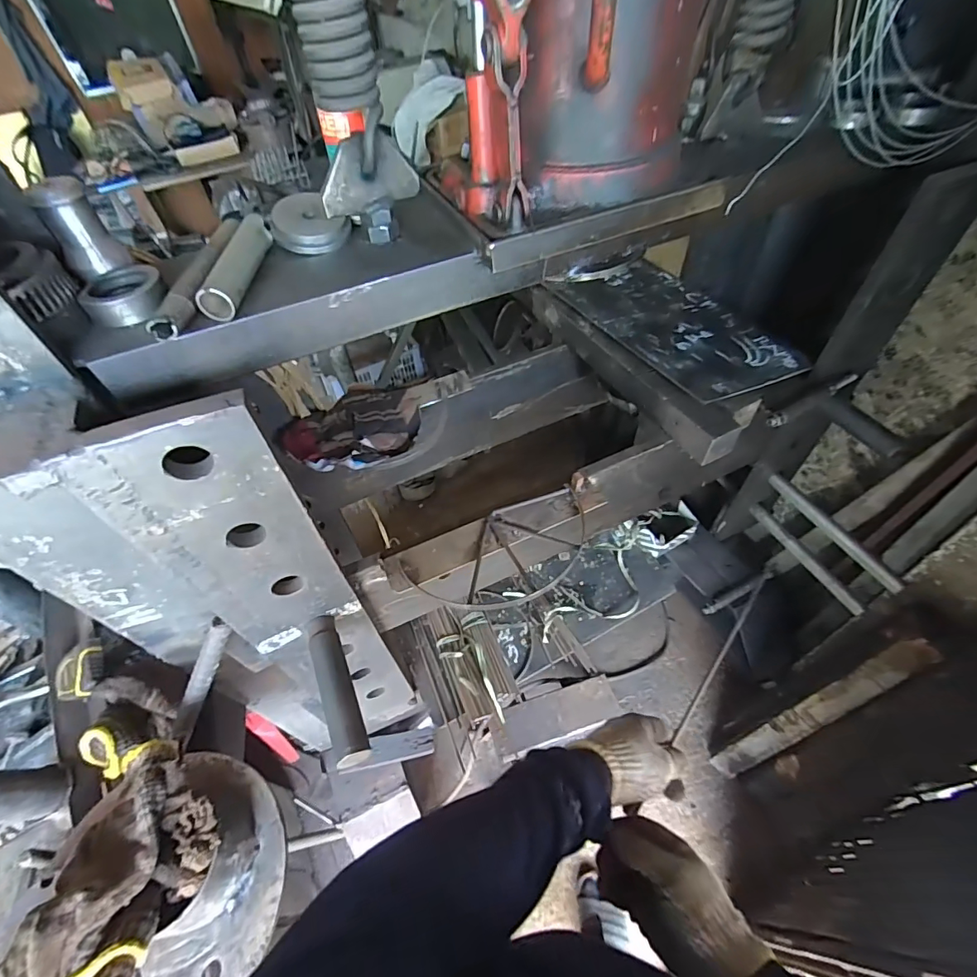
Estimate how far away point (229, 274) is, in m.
0.38
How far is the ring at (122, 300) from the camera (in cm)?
37.5
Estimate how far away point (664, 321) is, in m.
0.74
